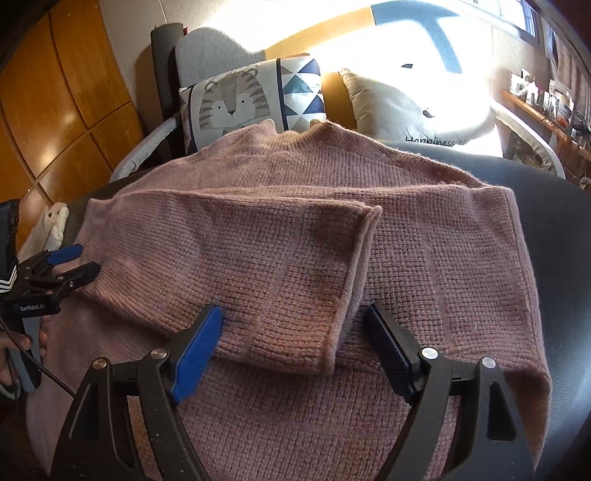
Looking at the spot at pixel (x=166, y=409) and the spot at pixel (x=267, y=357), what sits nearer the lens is the spot at pixel (x=166, y=409).
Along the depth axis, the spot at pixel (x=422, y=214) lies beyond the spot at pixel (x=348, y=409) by 5.3 centimetres.
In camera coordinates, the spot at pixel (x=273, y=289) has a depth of 12.4 centimetres.
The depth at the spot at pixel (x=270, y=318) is 11.2 centimetres.
